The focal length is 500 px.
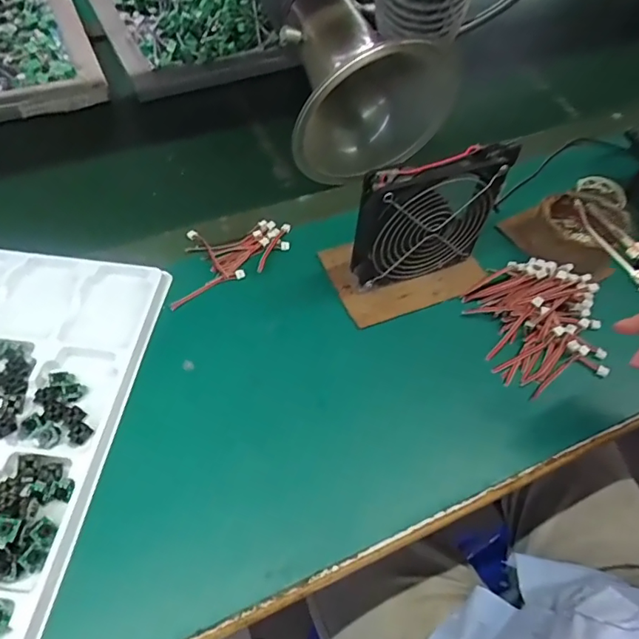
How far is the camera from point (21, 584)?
12.56 inches

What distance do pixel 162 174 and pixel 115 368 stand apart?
249 mm

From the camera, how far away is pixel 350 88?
495mm

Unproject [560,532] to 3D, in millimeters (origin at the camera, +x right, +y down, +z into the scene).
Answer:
(272, 239, 566)

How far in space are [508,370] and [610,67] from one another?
2.124ft

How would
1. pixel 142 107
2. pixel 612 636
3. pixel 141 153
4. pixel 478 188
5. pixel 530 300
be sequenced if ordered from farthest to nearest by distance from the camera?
pixel 142 107
pixel 141 153
pixel 530 300
pixel 478 188
pixel 612 636

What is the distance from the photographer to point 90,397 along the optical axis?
396 mm

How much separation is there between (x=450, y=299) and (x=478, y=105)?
329 millimetres

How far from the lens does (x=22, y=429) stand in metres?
0.37

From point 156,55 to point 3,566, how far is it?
599mm

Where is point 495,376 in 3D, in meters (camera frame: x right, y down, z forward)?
(0.152, 0.049, 0.433)

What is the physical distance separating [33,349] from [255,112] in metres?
0.42

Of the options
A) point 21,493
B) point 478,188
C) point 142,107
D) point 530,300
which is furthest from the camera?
point 142,107

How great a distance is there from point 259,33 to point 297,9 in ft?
0.61

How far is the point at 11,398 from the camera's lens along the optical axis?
15.20 inches

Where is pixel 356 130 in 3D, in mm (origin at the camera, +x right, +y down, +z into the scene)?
(41, -212, 565)

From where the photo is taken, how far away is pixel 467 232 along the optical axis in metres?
0.46

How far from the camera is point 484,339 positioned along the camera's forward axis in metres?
0.45

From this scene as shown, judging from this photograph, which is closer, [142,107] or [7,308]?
[7,308]

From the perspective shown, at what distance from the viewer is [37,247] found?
47.8 cm

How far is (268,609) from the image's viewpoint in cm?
32.6

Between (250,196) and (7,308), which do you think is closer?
(7,308)

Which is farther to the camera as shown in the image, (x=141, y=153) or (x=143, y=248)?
(x=141, y=153)
